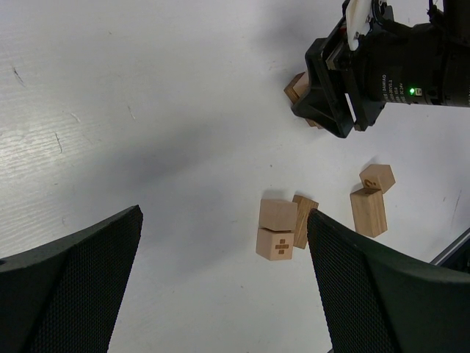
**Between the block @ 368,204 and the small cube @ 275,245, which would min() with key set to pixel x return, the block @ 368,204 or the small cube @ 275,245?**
The small cube.

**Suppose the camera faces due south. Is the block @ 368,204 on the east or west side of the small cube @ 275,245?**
West.

